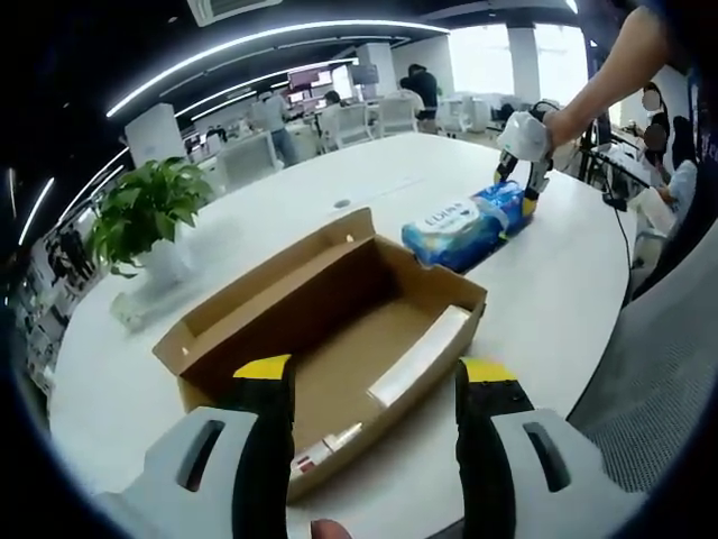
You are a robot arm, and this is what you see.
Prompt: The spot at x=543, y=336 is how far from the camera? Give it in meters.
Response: 0.230 meters

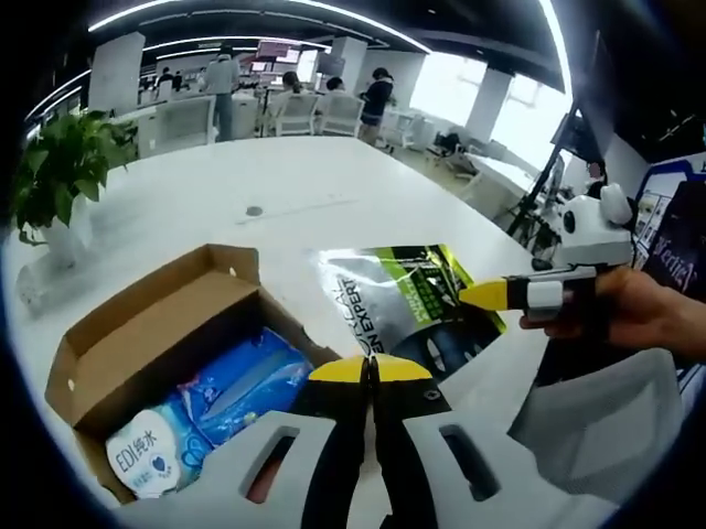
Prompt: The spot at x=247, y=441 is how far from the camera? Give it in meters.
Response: 0.045 meters

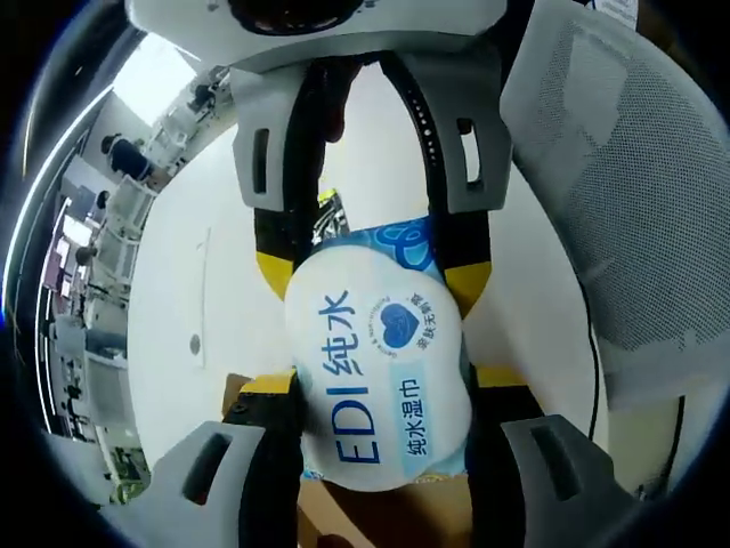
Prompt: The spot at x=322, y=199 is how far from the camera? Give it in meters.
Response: 0.347 meters

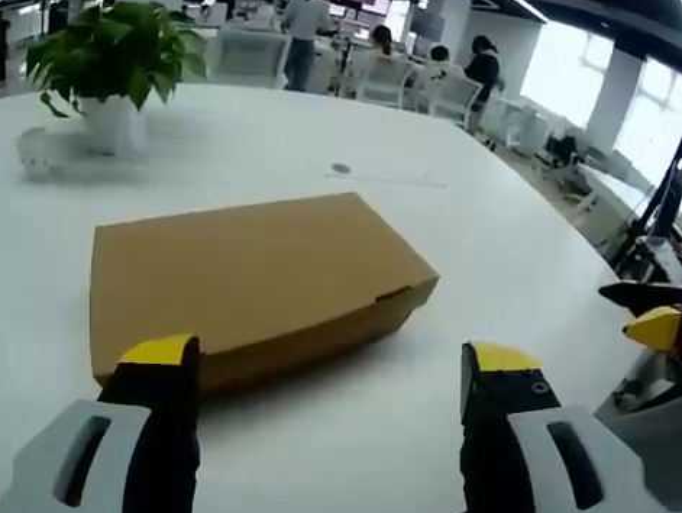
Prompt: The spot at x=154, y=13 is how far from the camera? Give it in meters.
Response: 0.295 meters

